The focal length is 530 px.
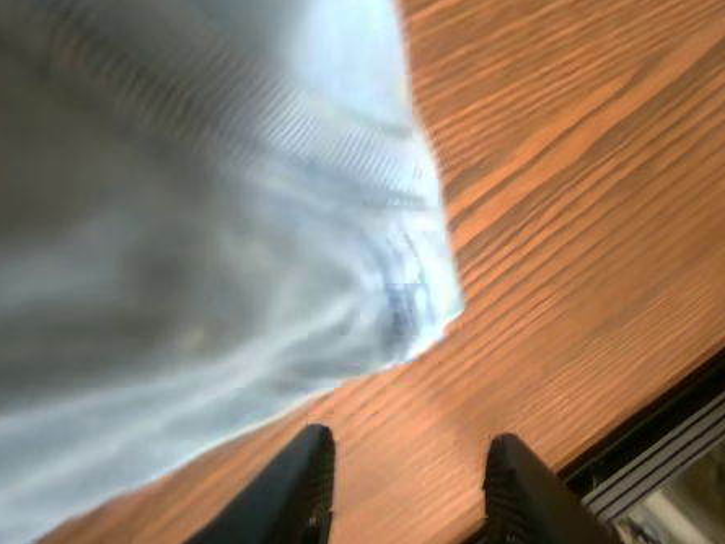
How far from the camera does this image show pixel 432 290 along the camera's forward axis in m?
0.179

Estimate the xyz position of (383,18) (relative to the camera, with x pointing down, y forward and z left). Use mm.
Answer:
(-61, 127, -5)

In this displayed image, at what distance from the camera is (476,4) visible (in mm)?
134

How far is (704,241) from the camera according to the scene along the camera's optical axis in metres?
0.231

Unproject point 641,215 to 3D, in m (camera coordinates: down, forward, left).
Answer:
(-0.023, 0.203, -0.112)

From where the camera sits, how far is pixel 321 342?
17.0 cm

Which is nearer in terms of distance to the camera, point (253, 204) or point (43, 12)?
point (43, 12)

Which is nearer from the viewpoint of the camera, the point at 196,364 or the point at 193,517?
the point at 196,364

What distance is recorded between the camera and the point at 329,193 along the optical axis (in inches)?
5.76

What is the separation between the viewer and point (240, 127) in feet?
0.423

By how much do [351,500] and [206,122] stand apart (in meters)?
0.164

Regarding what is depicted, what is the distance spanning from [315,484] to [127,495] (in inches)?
4.70

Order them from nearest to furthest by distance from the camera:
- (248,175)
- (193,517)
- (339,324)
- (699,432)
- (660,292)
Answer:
(248,175) < (339,324) < (193,517) < (660,292) < (699,432)

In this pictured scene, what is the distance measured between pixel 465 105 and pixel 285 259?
0.220ft

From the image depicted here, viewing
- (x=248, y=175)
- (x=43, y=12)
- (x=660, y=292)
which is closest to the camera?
(x=43, y=12)

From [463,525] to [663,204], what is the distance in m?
0.187

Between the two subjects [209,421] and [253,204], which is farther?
[209,421]

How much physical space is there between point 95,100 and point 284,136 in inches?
1.61

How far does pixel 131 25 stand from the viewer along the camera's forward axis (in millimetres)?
111

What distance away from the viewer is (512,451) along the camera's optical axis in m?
0.080

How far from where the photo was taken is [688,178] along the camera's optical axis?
20.3 centimetres

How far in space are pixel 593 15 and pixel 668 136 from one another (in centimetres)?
6.4

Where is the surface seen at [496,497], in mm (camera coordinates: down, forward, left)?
(37, 85, -22)
